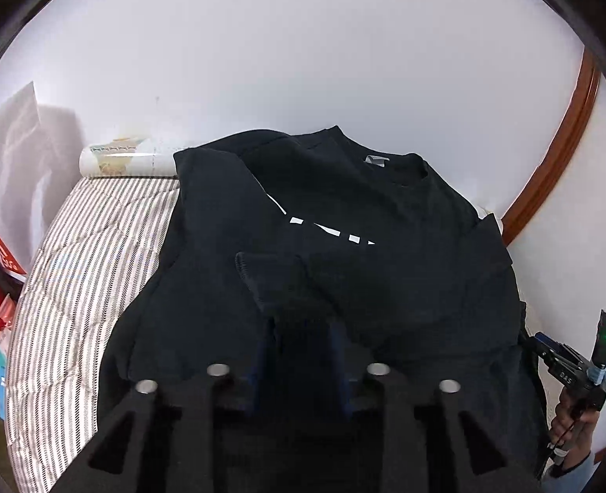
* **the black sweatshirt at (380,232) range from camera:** 0.293 m.
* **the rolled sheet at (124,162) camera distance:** 0.223 m.
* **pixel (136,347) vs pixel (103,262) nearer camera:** Pixel (136,347).
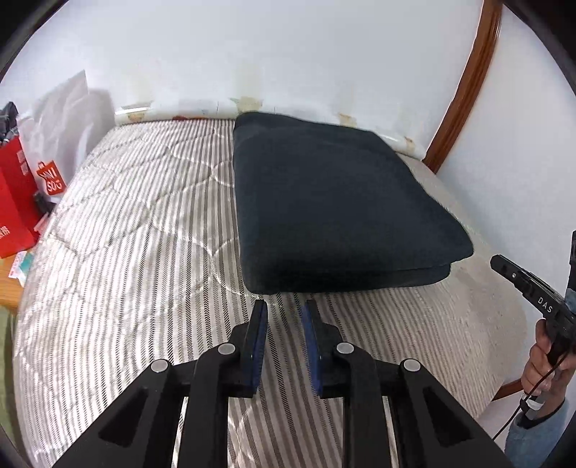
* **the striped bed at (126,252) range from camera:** 0.191 m.
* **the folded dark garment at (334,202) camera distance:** 0.194 m.
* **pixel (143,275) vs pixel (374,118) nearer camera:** Pixel (143,275).
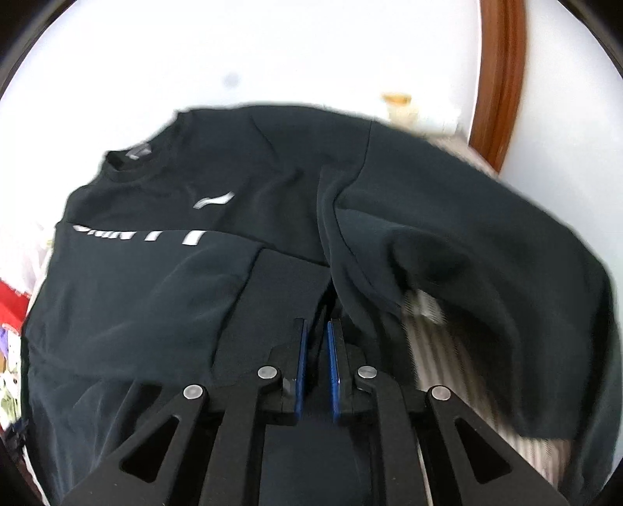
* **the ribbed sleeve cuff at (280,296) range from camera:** 0.157 m.
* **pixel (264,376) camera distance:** 0.075 m.
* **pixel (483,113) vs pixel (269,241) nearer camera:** Pixel (269,241).
